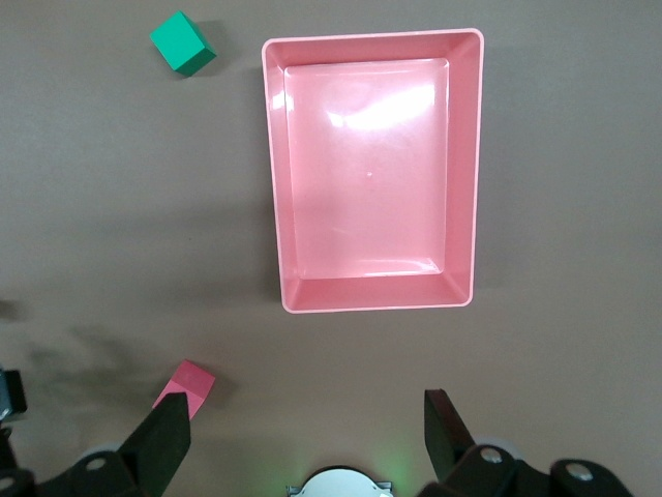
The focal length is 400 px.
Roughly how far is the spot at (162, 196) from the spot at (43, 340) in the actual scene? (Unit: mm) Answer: 320
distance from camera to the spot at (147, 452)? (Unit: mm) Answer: 115
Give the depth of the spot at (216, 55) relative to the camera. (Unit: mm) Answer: 522
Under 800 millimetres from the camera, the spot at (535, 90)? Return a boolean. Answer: true
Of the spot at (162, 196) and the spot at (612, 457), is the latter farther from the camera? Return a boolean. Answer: true
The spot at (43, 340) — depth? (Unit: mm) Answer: 638
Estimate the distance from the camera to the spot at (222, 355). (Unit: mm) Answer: 641
